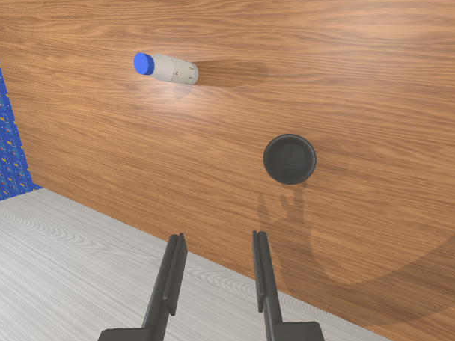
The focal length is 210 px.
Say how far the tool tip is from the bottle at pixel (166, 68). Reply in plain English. Distance from the fingertips to the bottle at pixel (166, 68): 13.2 in.
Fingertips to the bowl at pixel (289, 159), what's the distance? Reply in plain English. From the fingertips, the distance to the bowl at pixel (289, 159) comes to 12.6 in.
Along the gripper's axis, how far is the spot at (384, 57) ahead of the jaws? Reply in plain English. Looking down the gripper's axis, the fingertips are behind the spot at (384, 57) by 10.8 in.
